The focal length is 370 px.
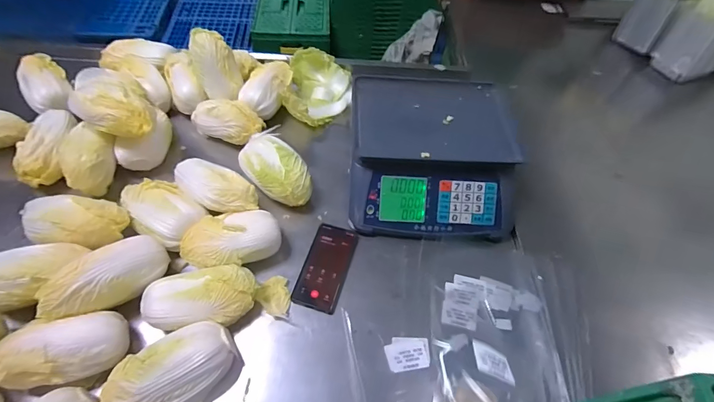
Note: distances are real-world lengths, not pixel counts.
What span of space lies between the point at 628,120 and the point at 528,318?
995 millimetres

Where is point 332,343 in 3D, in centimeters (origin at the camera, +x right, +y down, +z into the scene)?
(-4.3, 23.8, 61.7)

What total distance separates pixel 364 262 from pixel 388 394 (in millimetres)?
227

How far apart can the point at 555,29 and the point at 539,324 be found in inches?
46.99

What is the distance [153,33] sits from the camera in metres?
2.315

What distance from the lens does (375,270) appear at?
2.287ft

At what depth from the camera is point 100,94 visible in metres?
0.671

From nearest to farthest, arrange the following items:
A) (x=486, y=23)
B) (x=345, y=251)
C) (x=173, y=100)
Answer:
(x=345, y=251) → (x=173, y=100) → (x=486, y=23)

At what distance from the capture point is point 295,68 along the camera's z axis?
3.237 feet

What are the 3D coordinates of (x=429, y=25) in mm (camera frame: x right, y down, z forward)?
(369, -905, 1965)

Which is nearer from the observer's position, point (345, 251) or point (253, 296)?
point (253, 296)

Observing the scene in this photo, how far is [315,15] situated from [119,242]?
1.862 metres

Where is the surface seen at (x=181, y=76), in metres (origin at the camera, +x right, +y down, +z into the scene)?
(-0.416, -0.294, 0.869)

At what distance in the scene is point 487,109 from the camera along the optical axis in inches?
31.56

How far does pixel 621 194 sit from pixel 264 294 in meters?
1.236

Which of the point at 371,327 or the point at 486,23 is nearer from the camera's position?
the point at 371,327

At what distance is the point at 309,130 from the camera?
91.8cm

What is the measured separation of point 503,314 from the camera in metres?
0.670

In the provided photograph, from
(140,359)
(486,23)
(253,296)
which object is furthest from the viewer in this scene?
(486,23)

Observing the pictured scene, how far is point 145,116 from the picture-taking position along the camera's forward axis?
704mm

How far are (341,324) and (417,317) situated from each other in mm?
133

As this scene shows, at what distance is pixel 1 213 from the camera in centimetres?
87.8

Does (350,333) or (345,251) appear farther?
(345,251)
